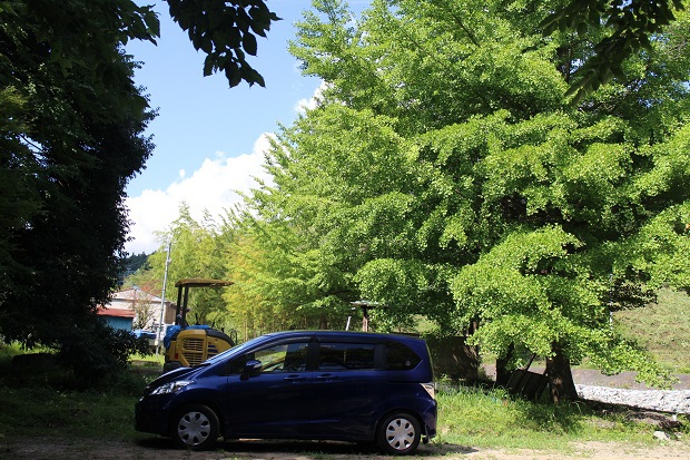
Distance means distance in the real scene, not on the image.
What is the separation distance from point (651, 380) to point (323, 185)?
10.8m

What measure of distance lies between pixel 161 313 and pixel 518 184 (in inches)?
1543

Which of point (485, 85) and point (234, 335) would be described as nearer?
point (485, 85)

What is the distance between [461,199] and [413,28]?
4.02m

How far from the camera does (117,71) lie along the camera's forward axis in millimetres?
6012

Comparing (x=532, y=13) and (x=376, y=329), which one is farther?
(x=376, y=329)

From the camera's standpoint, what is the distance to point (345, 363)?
30.1 ft

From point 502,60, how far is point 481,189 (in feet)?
9.19

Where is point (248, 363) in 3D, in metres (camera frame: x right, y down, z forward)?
(-1.40, 1.94, 8.83)

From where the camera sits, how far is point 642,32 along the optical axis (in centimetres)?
567

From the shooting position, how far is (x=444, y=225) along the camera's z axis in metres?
13.5

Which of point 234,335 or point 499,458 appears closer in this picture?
point 499,458

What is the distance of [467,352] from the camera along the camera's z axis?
780 inches

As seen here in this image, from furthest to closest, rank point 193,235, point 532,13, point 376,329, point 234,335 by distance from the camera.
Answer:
point 193,235, point 234,335, point 376,329, point 532,13

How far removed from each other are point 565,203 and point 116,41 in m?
9.24

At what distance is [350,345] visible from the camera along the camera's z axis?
9289 mm

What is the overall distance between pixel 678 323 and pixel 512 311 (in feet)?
88.5

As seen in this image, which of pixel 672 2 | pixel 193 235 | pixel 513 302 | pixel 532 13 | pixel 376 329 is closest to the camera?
pixel 672 2

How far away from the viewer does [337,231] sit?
52.1 feet

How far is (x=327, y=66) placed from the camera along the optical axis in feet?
51.1

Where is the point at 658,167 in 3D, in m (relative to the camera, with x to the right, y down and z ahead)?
(6.16, -1.22, 11.93)

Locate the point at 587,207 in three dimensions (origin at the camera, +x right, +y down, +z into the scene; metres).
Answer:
(5.26, -0.48, 13.18)

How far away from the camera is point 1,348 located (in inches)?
734
